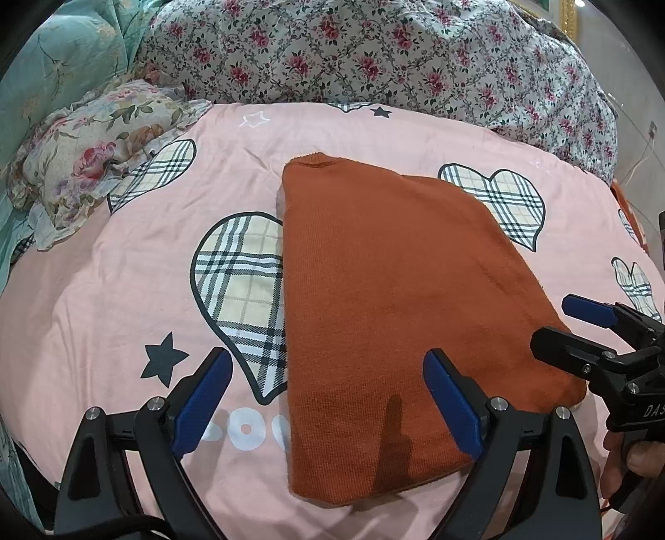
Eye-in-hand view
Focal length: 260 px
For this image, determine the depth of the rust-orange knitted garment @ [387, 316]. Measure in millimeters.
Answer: 164 millimeters
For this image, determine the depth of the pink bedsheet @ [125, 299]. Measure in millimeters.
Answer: 199 millimeters
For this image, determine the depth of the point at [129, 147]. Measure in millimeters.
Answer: 339 millimeters
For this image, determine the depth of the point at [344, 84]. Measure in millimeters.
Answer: 425 millimeters
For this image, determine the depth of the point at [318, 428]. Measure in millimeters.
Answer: 125 millimeters
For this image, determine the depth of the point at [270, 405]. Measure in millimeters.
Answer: 160 millimeters
